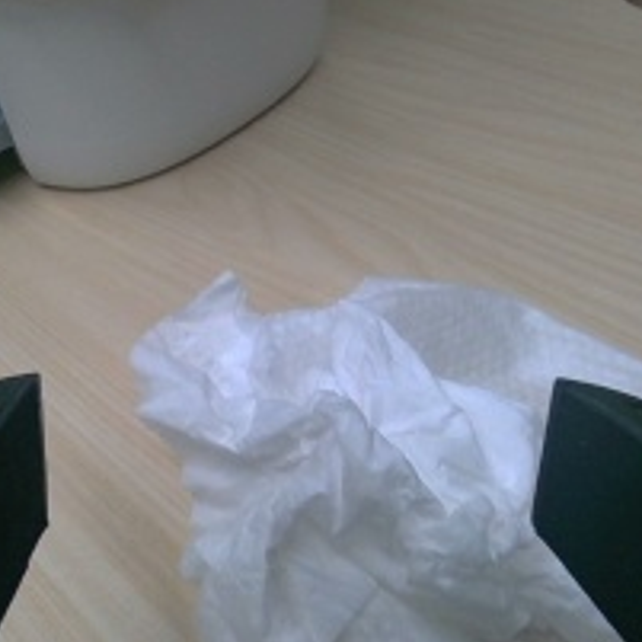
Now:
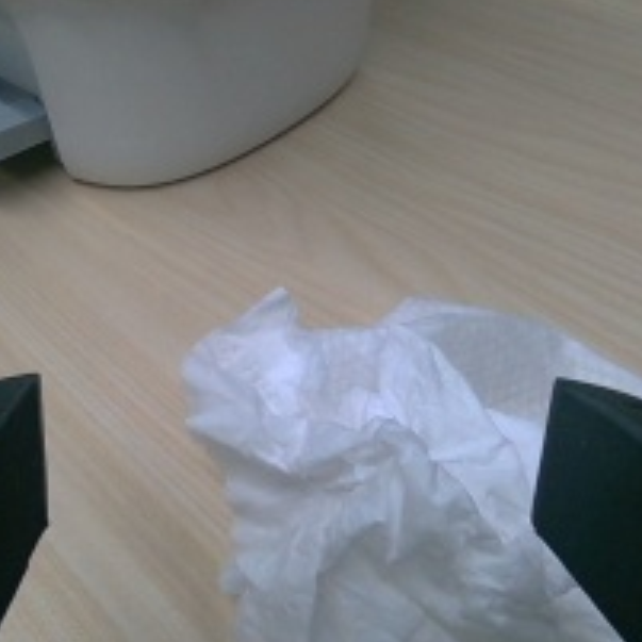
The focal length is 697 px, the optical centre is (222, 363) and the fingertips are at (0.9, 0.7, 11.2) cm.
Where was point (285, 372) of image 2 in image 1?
[237, 355]
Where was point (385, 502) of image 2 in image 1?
[326, 473]
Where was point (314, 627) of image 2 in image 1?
[267, 603]
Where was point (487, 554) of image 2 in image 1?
[428, 518]
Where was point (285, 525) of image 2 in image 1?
[240, 505]
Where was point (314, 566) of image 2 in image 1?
[264, 543]
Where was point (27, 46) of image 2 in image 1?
out of view
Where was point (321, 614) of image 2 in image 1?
[274, 591]
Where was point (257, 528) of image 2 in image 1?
[214, 511]
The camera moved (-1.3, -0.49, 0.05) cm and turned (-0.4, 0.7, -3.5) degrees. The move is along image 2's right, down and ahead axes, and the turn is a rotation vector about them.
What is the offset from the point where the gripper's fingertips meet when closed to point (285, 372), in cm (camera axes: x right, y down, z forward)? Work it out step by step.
In image 1: (237, 355)
Lens distortion: small
Corrected for the turn = (237, 355) rotated by (0.4, -0.7, 3.5) degrees = (229, 351)
Shift in x = 229 - 285 = -56 px
Pixels from centre = 229 - 222 = 7 px
Depth = (focal length * move right - pixels from centre * move ahead) / shift = (697 * (-1.3) - 7 * 0.05) / (-56) = (-906.1 - 0.35) / (-56) = -906.45 / (-56) = 16.2 cm
Right of the camera = (x - centre x) * depth / focal length = (285 - 222) * 16.2 / 697 = 1.5 cm
Down from the camera = (y - centre y) * depth / focal length = (372 - 363) * 16.2 / 697 = 0.2 cm
Offset = (right, down, depth) - fingertips = (1.5, 0.2, 16.2) - (0.9, 0.7, 11.2) = (0.6, -0.5, 5.0) cm
Is that point where the fingertips would close? no
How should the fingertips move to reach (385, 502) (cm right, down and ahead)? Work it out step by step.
In image 1: (326, 473)
Lens distortion: small
Corrected for the turn = (326, 473) rotated by (0.4, -0.7, 3.5) degrees = (310, 474)
Shift in x = 310 - 385 = -75 px
Pixels from centre = 310 - 222 = 88 px
Depth = (focal length * move right - pixels from centre * move ahead) / shift = (697 * (-1.3) - 88 * 0.05) / (-75) = (-906.1 - 4.4) / (-75) = -910.5 / (-75) = 12.1 cm
Right of the camera = (x - centre x) * depth / focal length = (385 - 222) * 12.1 / 697 = 2.8 cm
Down from the camera = (y - centre y) * depth / focal length = (502 - 363) * 12.1 / 697 = 2.4 cm
Offset = (right, down, depth) - fingertips = (2.8, 2.4, 12.1) - (0.9, 0.7, 11.2) = (1.9, 1.7, 0.9) cm
Is that point where the fingertips would close? no
